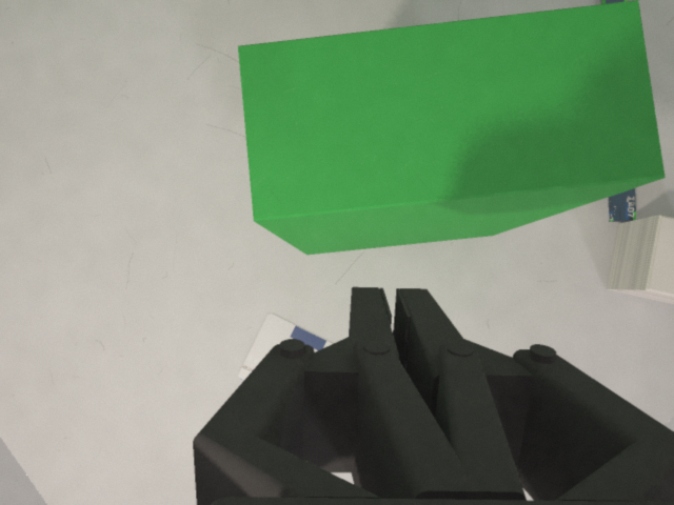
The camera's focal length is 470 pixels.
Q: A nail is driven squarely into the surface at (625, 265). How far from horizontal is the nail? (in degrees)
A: 0°.
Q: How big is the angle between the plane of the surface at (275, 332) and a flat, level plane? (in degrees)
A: 0°.
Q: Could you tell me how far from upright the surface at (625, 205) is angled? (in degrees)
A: 90°.
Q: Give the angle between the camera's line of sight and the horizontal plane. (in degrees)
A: 86°.
